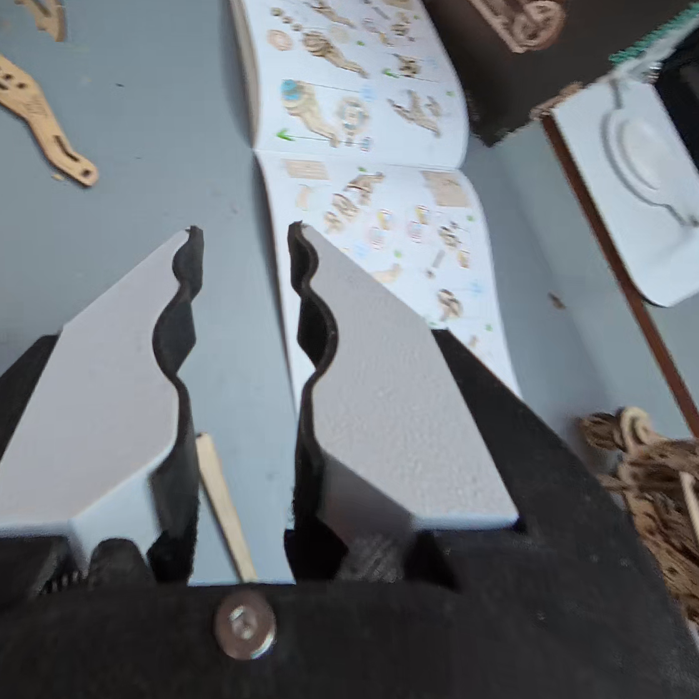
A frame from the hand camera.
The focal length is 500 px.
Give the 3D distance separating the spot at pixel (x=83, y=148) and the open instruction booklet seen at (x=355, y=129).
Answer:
0.143 m
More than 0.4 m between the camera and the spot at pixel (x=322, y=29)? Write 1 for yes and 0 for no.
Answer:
0
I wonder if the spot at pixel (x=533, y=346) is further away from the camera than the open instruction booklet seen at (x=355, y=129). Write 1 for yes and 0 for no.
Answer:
1
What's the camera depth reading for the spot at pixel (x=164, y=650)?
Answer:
0.051 m
